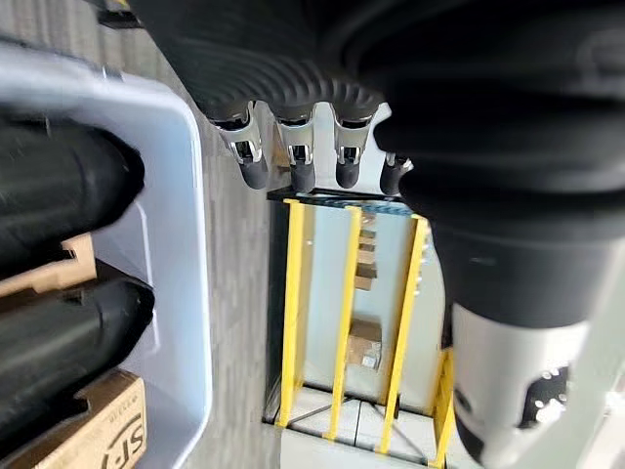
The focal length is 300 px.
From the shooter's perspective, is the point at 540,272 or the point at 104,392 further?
the point at 104,392

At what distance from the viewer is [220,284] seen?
1.185m

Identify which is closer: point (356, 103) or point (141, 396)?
point (356, 103)

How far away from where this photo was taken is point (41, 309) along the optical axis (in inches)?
10.44

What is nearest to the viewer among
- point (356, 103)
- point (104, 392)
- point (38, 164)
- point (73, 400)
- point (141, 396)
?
point (356, 103)

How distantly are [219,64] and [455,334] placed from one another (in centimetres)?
8.7

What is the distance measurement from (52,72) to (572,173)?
291mm

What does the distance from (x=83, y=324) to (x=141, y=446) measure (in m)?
0.174

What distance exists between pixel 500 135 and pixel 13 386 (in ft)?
1.203

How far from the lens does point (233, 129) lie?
0.124m

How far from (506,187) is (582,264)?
0.017m

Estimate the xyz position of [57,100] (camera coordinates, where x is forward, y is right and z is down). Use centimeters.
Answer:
(22.5, -19.4, -11.3)

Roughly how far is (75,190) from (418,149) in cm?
34.2

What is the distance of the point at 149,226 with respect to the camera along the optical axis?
392mm

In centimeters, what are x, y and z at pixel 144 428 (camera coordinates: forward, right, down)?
(37.5, -21.4, 21.6)

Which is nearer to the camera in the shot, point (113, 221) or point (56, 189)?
point (56, 189)

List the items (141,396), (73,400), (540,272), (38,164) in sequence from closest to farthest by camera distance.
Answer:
(540,272) → (38,164) → (73,400) → (141,396)

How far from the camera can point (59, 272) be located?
281 millimetres

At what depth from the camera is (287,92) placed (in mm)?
85

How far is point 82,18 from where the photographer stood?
0.586 meters

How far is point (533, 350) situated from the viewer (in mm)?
57

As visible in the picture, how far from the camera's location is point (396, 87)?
56 mm

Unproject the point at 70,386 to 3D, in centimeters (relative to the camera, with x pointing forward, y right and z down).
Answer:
(30.3, -24.6, 13.3)
